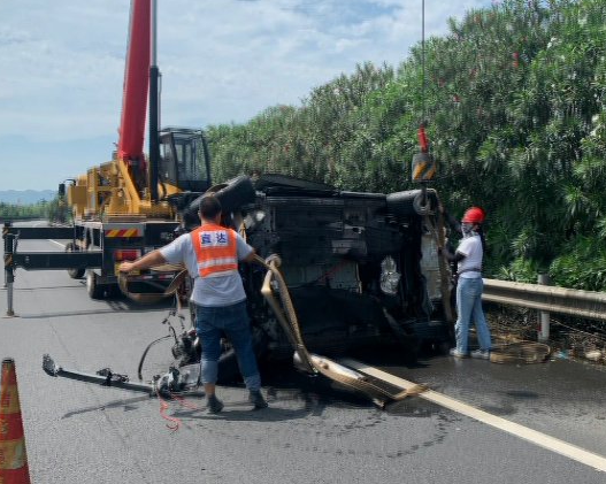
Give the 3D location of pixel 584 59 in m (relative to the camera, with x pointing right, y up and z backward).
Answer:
(3.31, 2.15, -7.98)

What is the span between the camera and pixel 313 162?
17118 mm

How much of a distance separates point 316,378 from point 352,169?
24.4 ft

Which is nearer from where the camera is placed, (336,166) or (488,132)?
(488,132)

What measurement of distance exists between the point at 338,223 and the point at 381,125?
18.4 feet

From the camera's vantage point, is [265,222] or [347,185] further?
[347,185]

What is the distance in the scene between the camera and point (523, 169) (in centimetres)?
865

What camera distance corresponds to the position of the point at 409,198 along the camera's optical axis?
724cm

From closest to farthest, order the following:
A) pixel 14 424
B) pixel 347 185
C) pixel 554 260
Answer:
pixel 14 424 < pixel 554 260 < pixel 347 185

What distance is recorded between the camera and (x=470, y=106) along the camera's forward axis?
979 centimetres

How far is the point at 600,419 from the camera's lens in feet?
17.2

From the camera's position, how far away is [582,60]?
7993 millimetres

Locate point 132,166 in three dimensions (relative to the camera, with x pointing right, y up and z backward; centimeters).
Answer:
(-365, 163, -1478)

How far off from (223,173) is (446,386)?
1987 cm

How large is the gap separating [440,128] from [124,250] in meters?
6.00

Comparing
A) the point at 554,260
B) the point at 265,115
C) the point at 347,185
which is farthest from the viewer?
the point at 265,115

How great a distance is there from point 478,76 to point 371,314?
14.9ft

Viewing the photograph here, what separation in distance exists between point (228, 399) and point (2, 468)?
2.74m

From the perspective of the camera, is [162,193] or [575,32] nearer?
[575,32]

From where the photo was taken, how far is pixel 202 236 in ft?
19.0

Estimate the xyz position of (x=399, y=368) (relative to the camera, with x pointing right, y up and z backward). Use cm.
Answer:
(100, -131, -707)

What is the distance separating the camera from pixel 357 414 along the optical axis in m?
5.56

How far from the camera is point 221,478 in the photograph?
4328 millimetres
